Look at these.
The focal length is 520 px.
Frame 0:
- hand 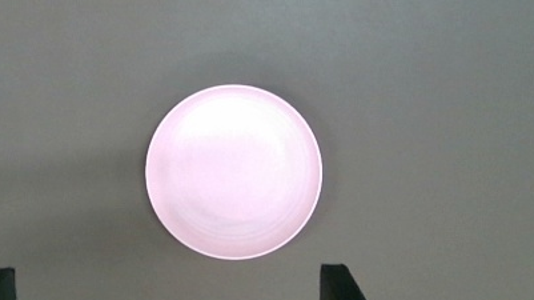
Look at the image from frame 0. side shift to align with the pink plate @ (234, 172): right 5.0 cm
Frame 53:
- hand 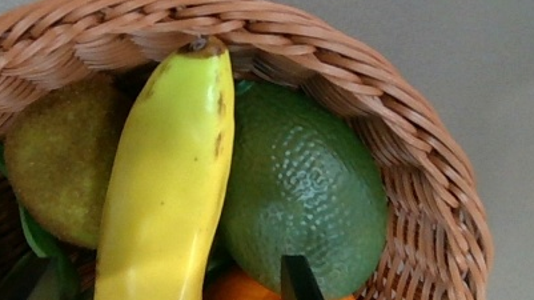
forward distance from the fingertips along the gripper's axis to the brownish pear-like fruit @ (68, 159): 2.6 cm
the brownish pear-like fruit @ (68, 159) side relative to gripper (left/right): left
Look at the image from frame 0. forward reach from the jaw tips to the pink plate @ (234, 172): 42.1 cm
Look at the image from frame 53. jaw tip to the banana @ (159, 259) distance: 1.2 cm
